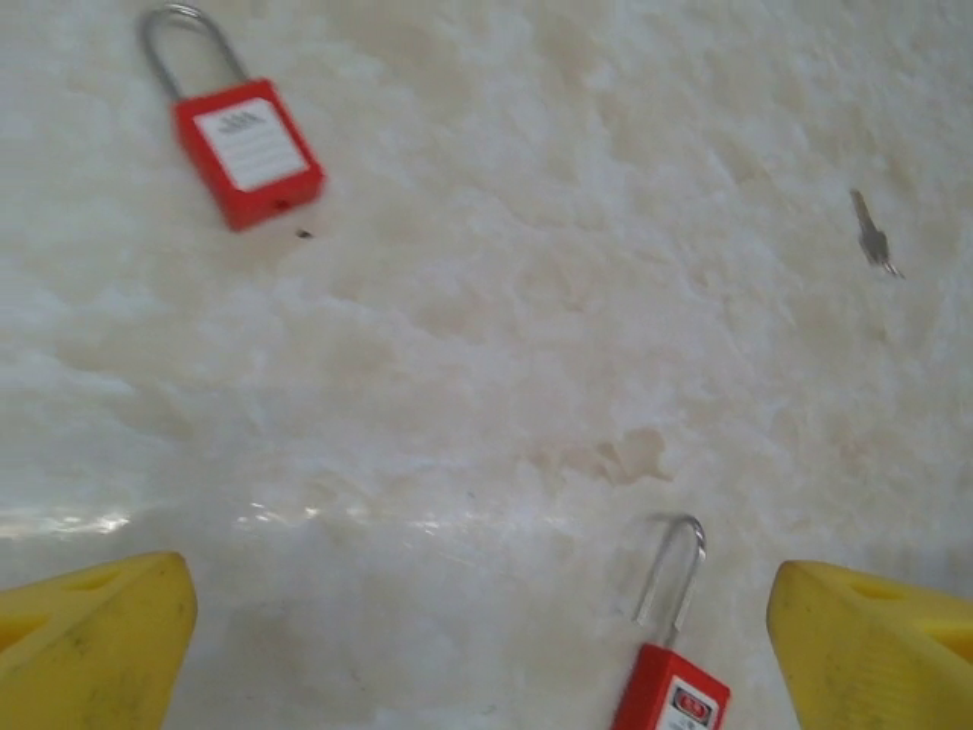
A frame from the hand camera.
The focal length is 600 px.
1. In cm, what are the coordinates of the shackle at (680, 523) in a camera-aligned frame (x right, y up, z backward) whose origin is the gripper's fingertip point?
[9.9, -4.1, -19.8]
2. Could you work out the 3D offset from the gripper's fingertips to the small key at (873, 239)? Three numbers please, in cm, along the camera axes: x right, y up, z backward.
[26.8, 12.3, -30.7]
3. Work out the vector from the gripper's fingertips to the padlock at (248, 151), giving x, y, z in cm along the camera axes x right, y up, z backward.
[-8.5, 11.5, -12.5]
